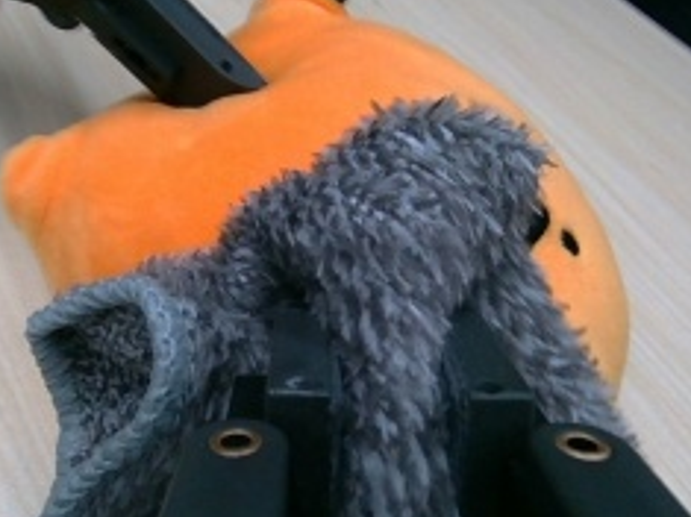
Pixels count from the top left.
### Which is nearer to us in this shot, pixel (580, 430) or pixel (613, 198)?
Pixel (580, 430)

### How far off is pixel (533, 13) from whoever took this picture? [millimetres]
463 mm

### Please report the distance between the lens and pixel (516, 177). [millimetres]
90 mm

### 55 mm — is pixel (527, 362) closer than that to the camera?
No

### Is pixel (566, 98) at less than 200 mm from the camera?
No

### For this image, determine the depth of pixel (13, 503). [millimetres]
145 mm

